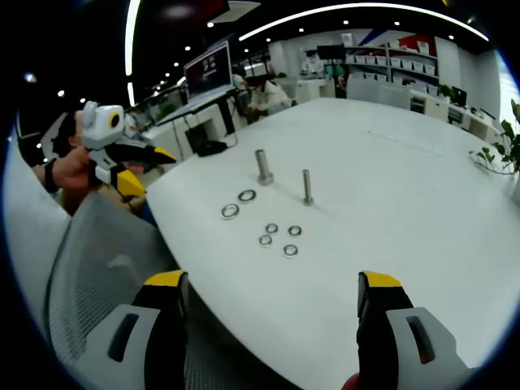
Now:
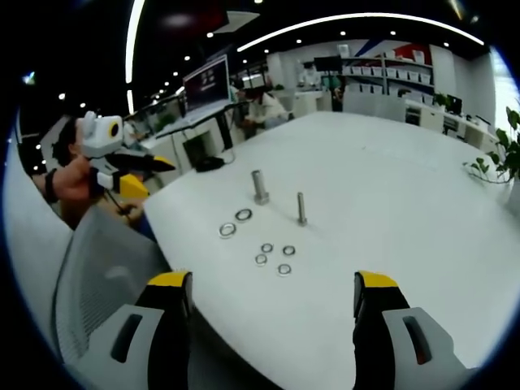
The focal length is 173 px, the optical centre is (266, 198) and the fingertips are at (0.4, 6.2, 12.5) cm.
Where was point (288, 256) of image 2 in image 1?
[294, 237]
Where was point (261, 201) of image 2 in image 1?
[265, 181]
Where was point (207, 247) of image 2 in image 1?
[209, 230]
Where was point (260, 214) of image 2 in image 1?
[264, 195]
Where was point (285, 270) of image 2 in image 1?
[291, 251]
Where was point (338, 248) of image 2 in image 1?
[345, 227]
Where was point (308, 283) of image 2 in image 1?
[315, 265]
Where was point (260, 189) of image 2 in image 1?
[264, 169]
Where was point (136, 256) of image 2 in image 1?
[138, 243]
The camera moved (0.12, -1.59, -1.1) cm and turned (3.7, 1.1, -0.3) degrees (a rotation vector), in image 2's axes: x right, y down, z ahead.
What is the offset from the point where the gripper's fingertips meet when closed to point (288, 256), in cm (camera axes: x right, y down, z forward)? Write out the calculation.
In image 1: (294, 237)
Lens distortion: small
Corrected for the turn = (294, 237) rotated by (-3.7, -1.1, 0.3) degrees = (291, 249)
Disparity in y = 249 − 256 = -7 px, too small to triangulate
Estimated depth ≈ 23.9 cm
Right of the camera ≈ 3.3 cm
Down from the camera ≈ 8.5 cm
Offset = (right, down, depth) − fingertips = (3.3, 8.5, 23.9) − (0.4, 6.2, 12.5) = (2.9, 2.3, 11.4) cm
Would closing now pinch that exact spot? no
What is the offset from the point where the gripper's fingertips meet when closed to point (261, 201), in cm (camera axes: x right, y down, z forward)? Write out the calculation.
In image 1: (265, 181)
Lens distortion: small
Corrected for the turn = (265, 181) rotated by (-3.7, -1.1, 0.3) degrees = (262, 192)
Disparity in y = 192 − 201 = -9 px, too small to triangulate
Estimated depth ≈ 34.7 cm
Right of the camera = (x − centre x) × depth ÷ focal length = (261 − 266) × 34.7 ÷ 173 = -1.0 cm
Down from the camera = (y − centre y) × depth ÷ focal length = (201 − 198) × 34.7 ÷ 173 = 0.6 cm
Offset = (right, down, depth) − fingertips = (-1.0, 0.6, 34.7) − (0.4, 6.2, 12.5) = (-1.4, -5.6, 22.2) cm
Would closing now pinch that exact spot? no
